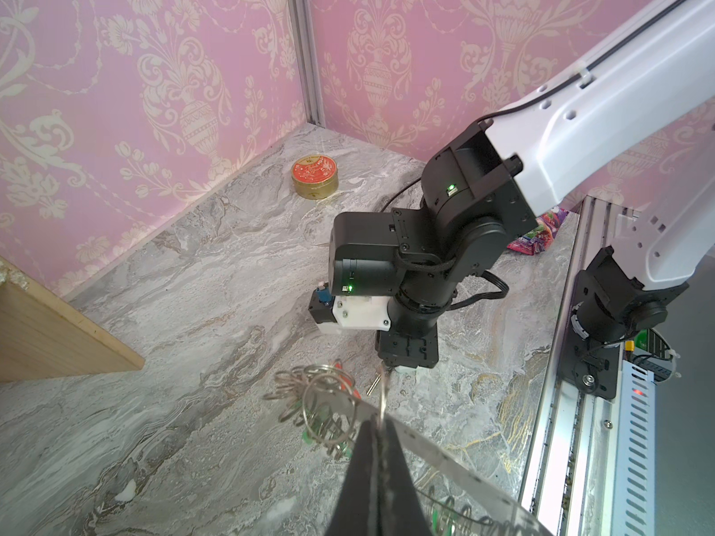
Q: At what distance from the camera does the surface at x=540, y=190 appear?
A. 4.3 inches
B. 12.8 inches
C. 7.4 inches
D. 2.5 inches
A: C
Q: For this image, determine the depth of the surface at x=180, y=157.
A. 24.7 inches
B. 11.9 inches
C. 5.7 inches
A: A
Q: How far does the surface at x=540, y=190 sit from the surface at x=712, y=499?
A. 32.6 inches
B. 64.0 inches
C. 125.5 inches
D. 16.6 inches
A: D
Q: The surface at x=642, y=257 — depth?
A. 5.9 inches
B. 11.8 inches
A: B
